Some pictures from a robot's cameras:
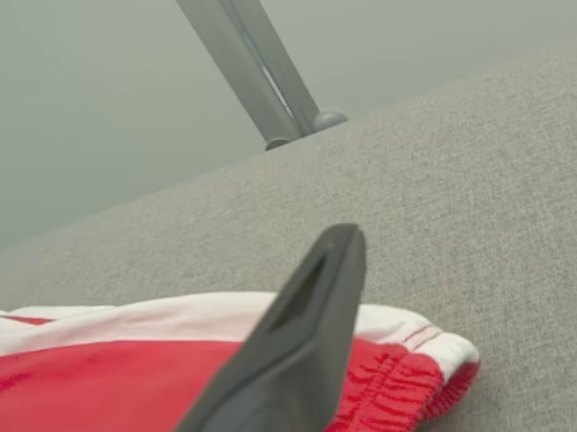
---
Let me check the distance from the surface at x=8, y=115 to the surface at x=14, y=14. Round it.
12 centimetres.
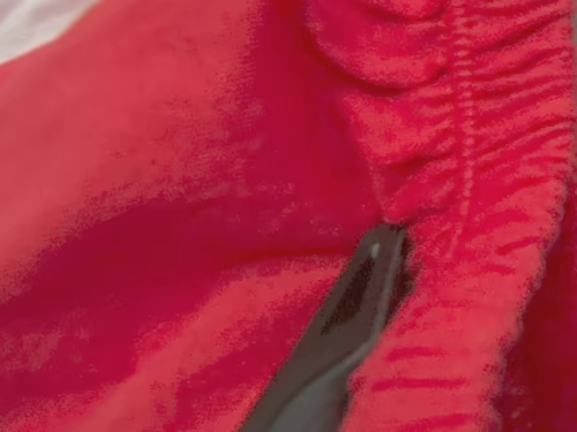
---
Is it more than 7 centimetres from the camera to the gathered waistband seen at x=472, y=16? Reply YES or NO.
YES.
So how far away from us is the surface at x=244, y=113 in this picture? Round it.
11 centimetres.
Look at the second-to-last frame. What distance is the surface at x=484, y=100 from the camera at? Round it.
36 centimetres.
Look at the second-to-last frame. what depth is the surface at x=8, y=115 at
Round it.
81 centimetres.
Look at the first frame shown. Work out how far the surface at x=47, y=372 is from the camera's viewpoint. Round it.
30 centimetres.
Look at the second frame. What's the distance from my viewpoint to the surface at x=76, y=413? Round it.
12 centimetres.
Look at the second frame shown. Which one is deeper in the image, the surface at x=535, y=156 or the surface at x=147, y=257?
The surface at x=147, y=257.
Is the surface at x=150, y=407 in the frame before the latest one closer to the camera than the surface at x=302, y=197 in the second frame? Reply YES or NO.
NO.
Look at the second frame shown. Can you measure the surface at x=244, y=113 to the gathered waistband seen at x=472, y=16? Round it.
4 centimetres.
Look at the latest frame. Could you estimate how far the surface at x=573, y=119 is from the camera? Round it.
9 centimetres.
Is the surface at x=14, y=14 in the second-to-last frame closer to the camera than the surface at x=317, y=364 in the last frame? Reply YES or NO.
NO.
